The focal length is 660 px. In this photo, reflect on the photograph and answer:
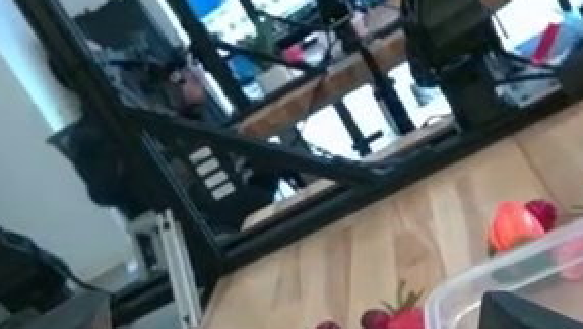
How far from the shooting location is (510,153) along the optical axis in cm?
67.0

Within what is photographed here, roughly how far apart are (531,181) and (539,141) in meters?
0.083

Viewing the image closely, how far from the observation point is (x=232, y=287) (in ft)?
2.481

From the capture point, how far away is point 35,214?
3966 millimetres

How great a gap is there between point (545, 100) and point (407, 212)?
0.184 meters

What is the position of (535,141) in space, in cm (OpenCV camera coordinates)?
(23.7, -2.2, 66.5)

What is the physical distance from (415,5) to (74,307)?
619mm

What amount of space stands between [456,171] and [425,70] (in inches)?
4.36

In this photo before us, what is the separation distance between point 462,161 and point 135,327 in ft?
1.452

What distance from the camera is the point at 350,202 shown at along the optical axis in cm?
76.2

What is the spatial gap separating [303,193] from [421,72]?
23.2 cm

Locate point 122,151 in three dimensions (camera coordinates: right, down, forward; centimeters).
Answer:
(-19.5, -1.4, 75.4)

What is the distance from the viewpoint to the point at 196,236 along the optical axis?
79.5cm

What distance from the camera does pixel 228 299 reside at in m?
0.728

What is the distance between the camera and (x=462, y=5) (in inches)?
26.60

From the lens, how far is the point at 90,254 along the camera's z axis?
402.6 cm

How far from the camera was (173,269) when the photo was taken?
2.478 feet

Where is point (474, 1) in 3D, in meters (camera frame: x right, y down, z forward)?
(0.179, -0.160, 0.679)
